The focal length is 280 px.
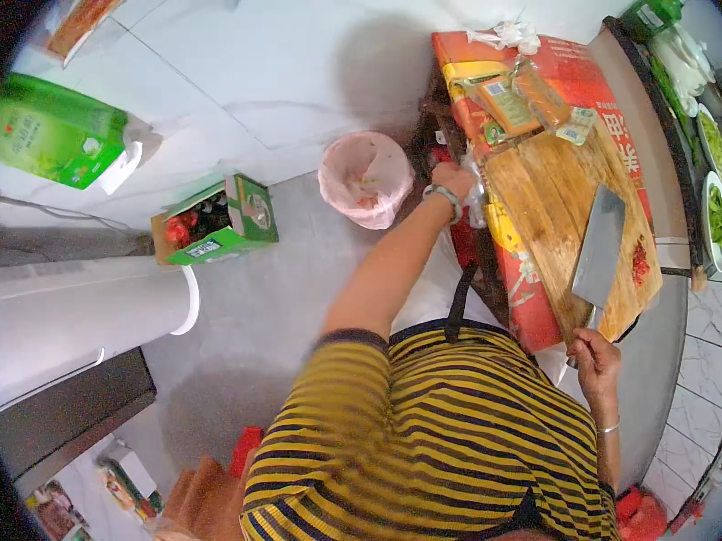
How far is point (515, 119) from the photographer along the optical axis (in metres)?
0.323

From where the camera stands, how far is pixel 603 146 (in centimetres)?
31.1

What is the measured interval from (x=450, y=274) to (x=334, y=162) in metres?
0.545

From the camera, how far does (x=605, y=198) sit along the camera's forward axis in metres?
0.322

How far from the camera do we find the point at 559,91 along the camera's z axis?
1.025 ft

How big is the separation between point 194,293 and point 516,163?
4.062 feet

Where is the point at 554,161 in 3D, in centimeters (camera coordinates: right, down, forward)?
(29.6, -17.2, 33.1)

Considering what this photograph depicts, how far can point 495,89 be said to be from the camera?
327mm

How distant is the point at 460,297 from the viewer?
1.588 feet

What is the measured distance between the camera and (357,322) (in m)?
0.308

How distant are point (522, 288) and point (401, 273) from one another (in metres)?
0.208

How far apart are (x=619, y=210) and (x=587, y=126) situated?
0.527ft

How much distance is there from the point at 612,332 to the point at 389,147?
0.741 metres

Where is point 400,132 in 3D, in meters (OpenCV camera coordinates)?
(0.107, -0.397, 0.725)

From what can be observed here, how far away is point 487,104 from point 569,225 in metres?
0.226

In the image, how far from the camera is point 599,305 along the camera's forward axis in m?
0.330

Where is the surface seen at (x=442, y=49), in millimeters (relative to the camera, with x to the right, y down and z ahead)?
(130, -384, 353)

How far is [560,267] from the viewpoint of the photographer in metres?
0.347
